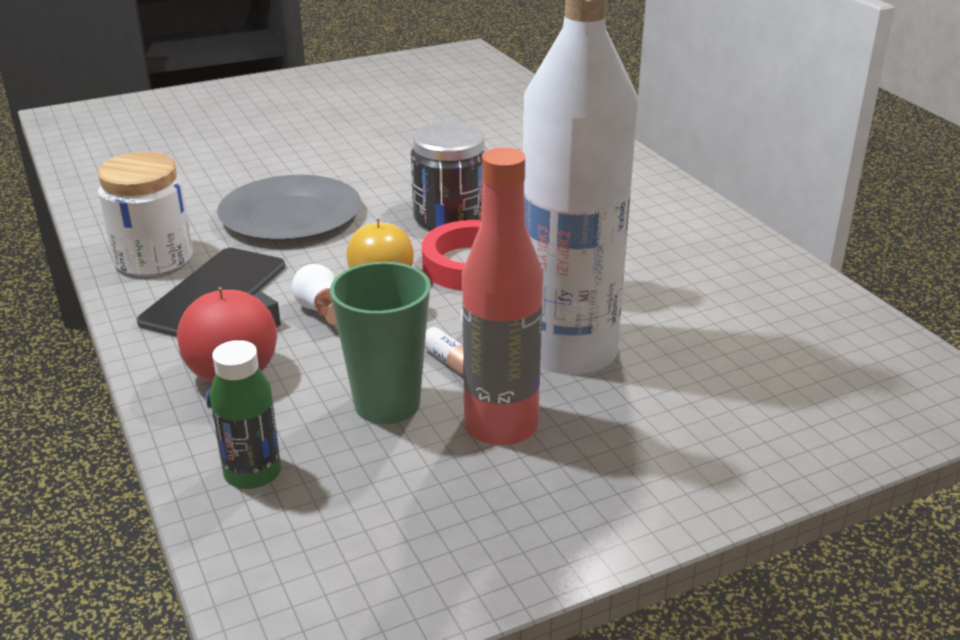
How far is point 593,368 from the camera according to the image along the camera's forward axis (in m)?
0.92

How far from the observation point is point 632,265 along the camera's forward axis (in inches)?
42.58

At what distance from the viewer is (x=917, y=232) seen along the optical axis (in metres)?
2.65

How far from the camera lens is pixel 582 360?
91.6 centimetres

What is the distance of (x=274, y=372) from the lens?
36.48 inches

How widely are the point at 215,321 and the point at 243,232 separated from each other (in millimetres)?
264

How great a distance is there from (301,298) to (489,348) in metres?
0.26

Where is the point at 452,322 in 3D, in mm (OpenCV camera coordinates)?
(-25, 2, 993)

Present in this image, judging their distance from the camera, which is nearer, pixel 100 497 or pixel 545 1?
pixel 100 497

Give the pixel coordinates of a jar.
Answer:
(447, 173)

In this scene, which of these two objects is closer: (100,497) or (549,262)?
(549,262)

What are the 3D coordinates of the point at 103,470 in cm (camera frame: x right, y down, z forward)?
(-66.4, 26.5, 190.3)

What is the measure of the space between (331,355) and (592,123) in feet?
1.03

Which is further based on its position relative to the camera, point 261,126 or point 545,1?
point 545,1

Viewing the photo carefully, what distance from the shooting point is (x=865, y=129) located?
182.0 centimetres

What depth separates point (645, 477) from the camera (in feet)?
2.66

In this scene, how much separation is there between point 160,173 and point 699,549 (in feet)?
2.00

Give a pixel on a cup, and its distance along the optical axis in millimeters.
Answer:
[383,337], 810 millimeters

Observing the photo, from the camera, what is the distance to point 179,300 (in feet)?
3.32
